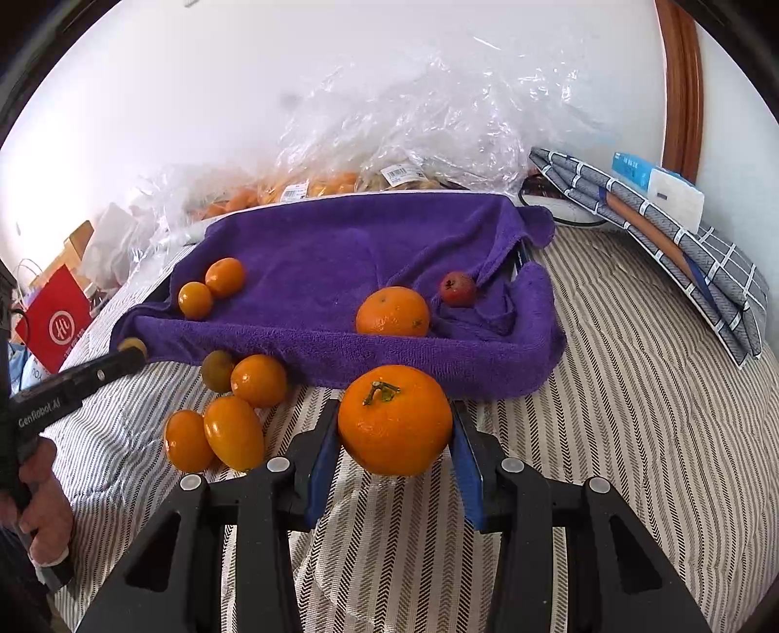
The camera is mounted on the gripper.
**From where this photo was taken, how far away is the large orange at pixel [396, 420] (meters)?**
Estimated at 0.093 meters.

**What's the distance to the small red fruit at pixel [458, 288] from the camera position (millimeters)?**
It's 182 millimeters away.

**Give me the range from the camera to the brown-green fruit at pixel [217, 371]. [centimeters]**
Approximately 16.2 centimeters.

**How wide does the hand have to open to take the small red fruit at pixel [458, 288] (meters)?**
Around 0.025 meters across.

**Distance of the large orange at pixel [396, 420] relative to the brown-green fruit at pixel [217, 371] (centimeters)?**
That's roughly 13.1 centimeters.

